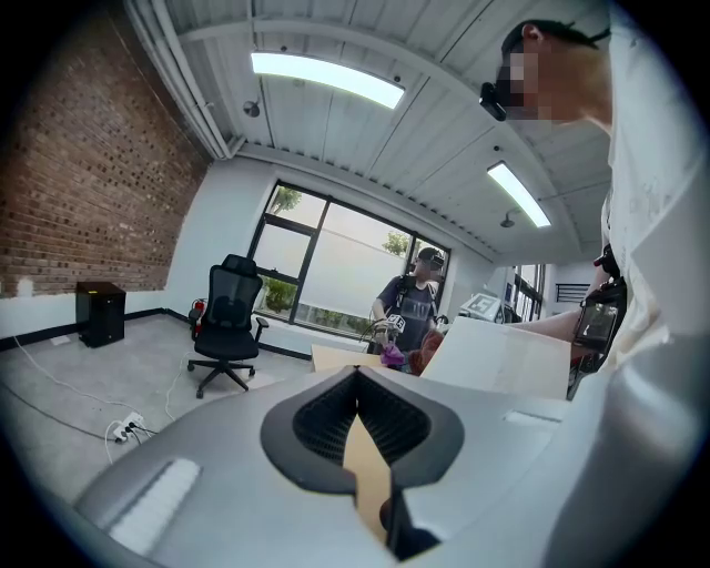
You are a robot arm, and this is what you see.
* **distance from camera to the spot at (394, 267):** 2.94 m
* **camera-to-spot at (233, 284) distance:** 1.39 m
* **the spot at (337, 246) / the spot at (233, 284) distance:** 1.69 m
* **the spot at (440, 291)/the spot at (337, 246) farther from lens:** the spot at (440, 291)
* **the spot at (310, 274) observed depth:** 2.59 m
* **distance between the spot at (423, 203) and the spot at (201, 222):** 3.54 m
